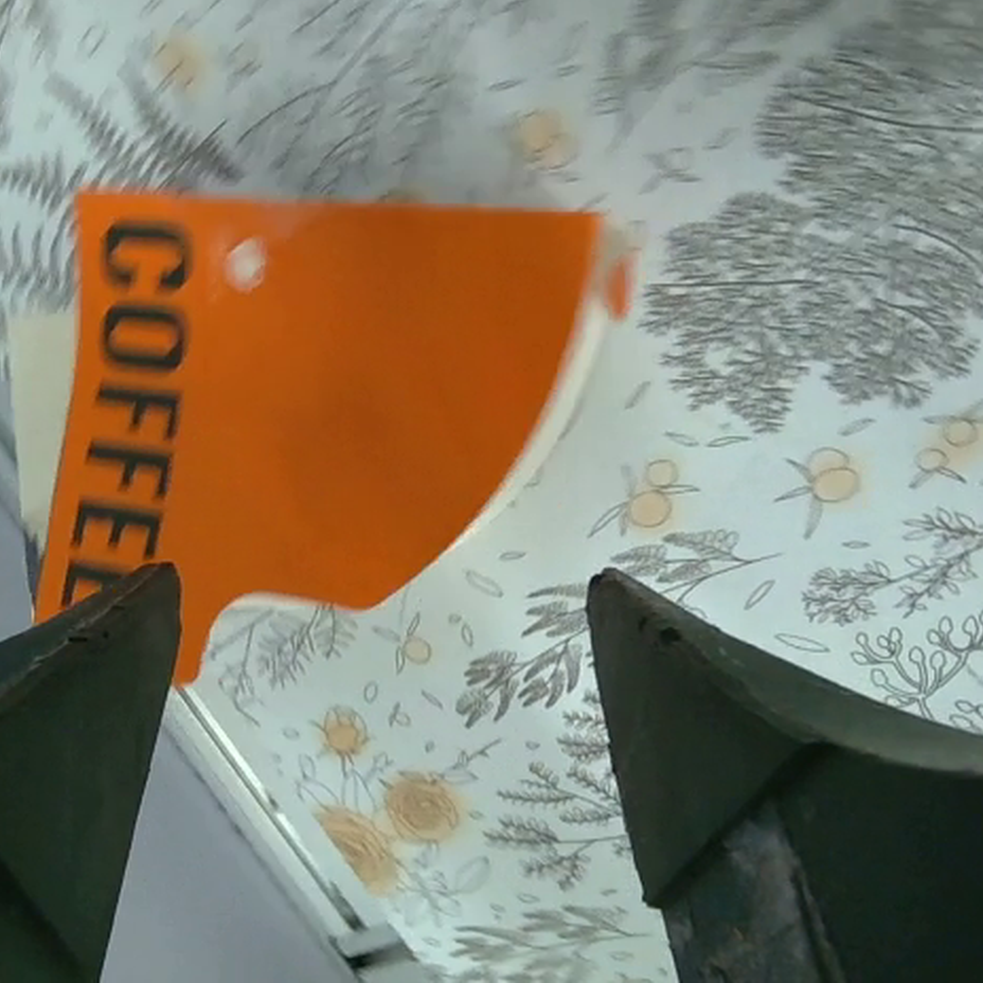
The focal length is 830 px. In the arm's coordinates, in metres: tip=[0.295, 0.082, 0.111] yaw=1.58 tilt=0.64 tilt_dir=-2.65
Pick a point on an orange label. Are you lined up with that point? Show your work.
Orange label: at (310, 380)
Going straight down, the gripper lands at: (438, 521)
Gap right in the picture ≈ -0.033 m
Gap up in the picture ≈ 0.028 m
Picture right, in the arm's axes = (cos(yaw), sin(yaw)) = (cos(1.58), sin(1.58)) = (-0.009, 1.000)
Picture up, in the arm's axes = (-sin(yaw), cos(yaw)) = (-1.000, -0.009)
Move = gap right × picture right + gap up × picture up = -0.033 × (-0.009, 1.000) + 0.028 × (-1.000, -0.009) = (-0.028, -0.033) m
Target = tip + move = (0.295, 0.082) + (-0.028, -0.033) = (0.267, 0.049) m
Length of the move = √((-0.028)² + (-0.033)²) = 0.043 m
Lined up (within 0.02 m)? 0.043 ≥ 0.02, so no
